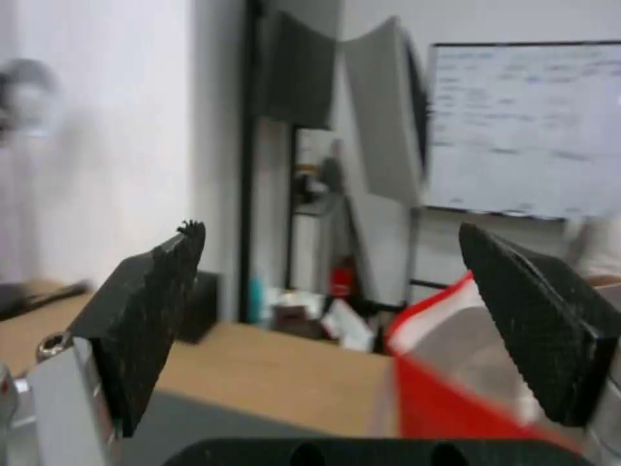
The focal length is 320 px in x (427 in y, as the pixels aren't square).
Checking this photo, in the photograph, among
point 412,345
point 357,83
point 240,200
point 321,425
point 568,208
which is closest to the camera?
point 412,345

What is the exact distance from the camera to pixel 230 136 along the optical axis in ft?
3.163

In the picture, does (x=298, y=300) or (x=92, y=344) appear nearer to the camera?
(x=92, y=344)

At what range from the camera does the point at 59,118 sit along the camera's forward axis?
0.858 m

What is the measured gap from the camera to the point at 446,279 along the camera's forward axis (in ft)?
9.265

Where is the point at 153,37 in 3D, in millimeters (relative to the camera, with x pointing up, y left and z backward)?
(352, 388, -764)

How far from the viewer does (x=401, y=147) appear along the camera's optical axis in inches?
62.33

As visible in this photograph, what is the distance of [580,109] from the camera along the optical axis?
7.484 feet

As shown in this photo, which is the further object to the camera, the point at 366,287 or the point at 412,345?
the point at 366,287

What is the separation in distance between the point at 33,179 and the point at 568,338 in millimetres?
1204

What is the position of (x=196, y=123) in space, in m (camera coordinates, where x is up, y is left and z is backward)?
(0.205, 0.298, -0.805)

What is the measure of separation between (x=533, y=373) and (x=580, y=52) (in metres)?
2.988

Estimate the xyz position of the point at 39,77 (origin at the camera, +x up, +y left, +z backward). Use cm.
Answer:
(25.6, 61.0, -69.8)

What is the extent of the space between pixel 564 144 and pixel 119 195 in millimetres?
2856

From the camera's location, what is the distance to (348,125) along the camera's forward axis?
2845mm

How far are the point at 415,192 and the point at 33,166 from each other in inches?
59.15

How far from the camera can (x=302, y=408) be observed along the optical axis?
583 mm

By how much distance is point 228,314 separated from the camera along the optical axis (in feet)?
3.423

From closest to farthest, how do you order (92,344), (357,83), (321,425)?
(92,344), (321,425), (357,83)

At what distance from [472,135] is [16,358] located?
270.7cm

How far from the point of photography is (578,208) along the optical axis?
2392 millimetres

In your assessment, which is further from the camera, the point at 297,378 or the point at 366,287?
the point at 366,287

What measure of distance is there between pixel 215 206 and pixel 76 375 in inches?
35.41
